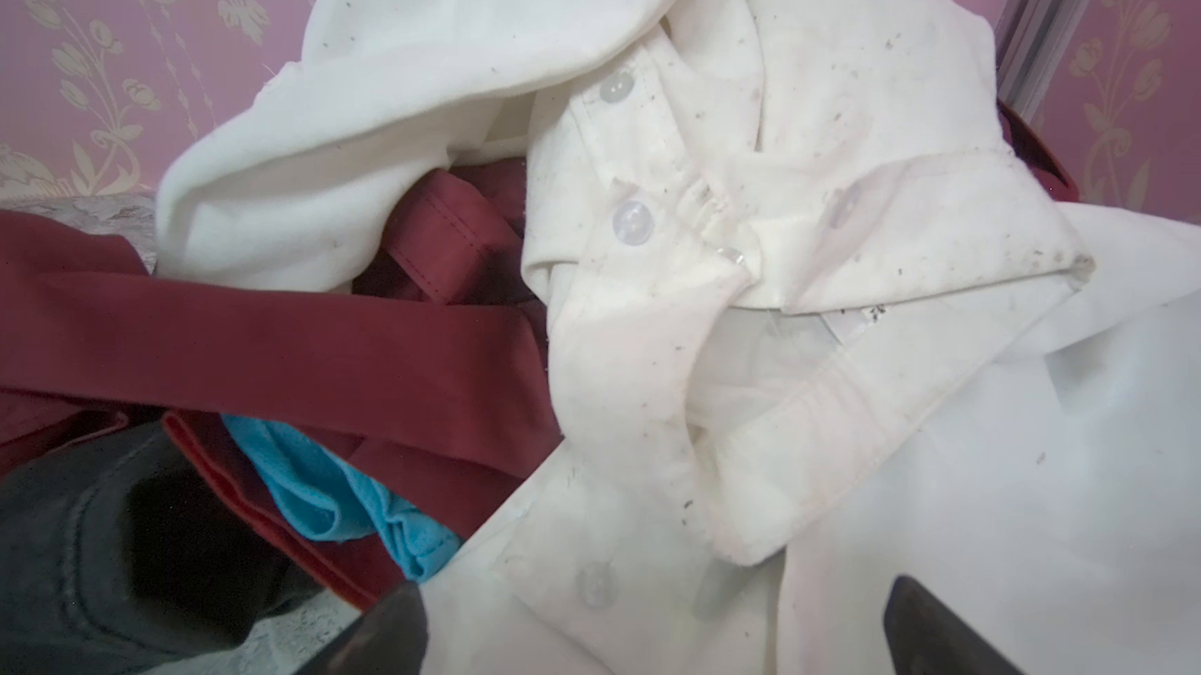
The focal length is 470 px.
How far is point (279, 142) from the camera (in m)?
0.12
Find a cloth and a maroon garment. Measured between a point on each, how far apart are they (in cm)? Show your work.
Cloth: pixel (336, 506), depth ≈ 12.3 cm
Maroon garment: pixel (409, 379), depth ≈ 12.2 cm
Gap across the image ≈ 3.7 cm
Depth gap = 12.3 - 12.2 = 0.1 cm
Distance = sqrt(gap across the image^2 + depth gap^2) = sqrt(3.7^2 + 0.1^2) = 3.7 cm
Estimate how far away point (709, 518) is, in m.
0.12
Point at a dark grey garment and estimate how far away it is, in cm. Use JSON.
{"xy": [128, 575], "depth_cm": 11.0}
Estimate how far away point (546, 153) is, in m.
0.15
